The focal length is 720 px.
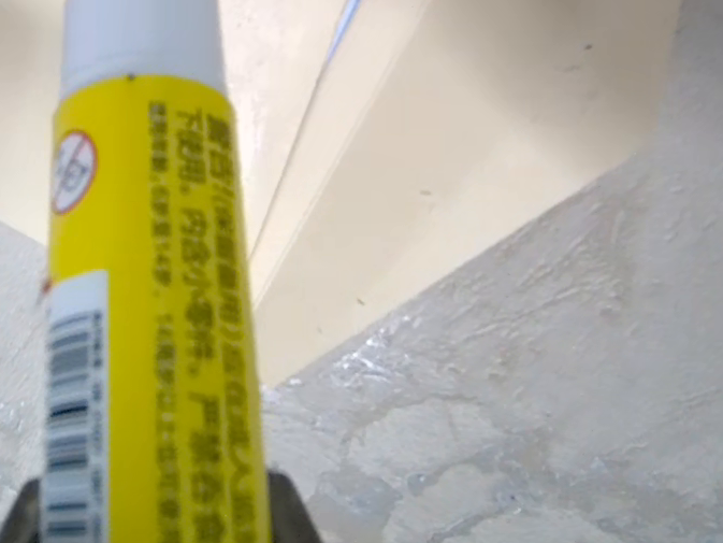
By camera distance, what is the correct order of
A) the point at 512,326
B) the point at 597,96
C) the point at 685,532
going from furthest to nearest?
1. the point at 685,532
2. the point at 512,326
3. the point at 597,96

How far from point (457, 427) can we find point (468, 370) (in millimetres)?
19

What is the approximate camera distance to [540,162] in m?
0.19

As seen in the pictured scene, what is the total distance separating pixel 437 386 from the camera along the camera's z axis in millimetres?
239

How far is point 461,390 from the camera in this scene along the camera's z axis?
0.24 metres

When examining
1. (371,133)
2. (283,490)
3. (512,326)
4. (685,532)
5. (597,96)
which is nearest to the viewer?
(283,490)

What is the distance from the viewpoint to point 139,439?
74 mm

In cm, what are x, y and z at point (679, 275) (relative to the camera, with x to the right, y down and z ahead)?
(7.9, -0.2, 22.6)

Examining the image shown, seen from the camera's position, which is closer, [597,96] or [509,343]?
[597,96]

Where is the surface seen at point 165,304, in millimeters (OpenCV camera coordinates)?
(-21, 4, 78)

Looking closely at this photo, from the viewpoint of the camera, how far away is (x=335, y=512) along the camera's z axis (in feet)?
0.85

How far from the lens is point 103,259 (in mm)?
78

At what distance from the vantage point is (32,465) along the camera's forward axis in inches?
9.77

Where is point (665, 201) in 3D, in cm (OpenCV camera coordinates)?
(7.4, -1.9, 21.7)

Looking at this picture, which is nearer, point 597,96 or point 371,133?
point 597,96

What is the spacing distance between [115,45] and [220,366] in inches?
1.53

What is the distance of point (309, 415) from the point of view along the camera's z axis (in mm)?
242

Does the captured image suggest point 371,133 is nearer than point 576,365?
Yes

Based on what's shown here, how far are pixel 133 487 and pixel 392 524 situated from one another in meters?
0.20

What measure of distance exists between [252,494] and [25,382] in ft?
0.60

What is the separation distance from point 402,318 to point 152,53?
0.15m

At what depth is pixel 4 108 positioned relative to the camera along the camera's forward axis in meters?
0.19
